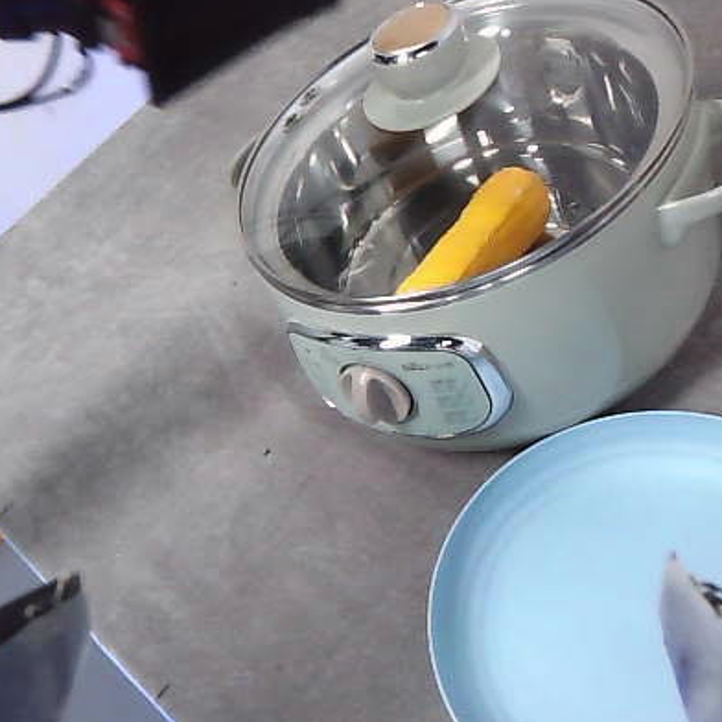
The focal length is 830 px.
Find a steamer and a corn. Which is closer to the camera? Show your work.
Steamer: at (551, 347), depth ≈ 38.8 cm
Corn: at (479, 231), depth ≈ 46.0 cm
Compare the depths: 38.8 < 46.0
Answer: steamer
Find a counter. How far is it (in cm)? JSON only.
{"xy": [201, 494], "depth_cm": 54.1}
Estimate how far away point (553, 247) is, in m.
0.353
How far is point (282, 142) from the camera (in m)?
0.498
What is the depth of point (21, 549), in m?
0.569
